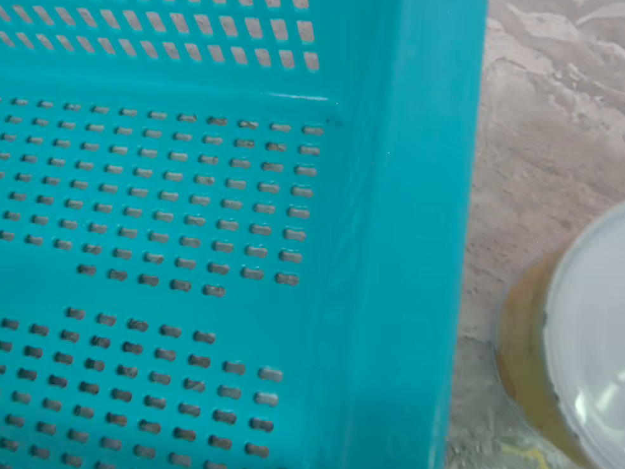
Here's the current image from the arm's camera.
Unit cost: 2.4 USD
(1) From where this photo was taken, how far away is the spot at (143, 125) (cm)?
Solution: ~20 cm
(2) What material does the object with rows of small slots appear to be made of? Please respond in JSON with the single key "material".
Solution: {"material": "plastic"}
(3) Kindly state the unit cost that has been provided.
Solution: 2.4 USD
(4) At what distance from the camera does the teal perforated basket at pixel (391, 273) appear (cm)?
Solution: ~7 cm
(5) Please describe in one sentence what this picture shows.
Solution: The picture shows part of a teal perforated basket on a mottled, greyish surface, with a yellowish-brown container with a pale, translucent top partly visible at the right edge.
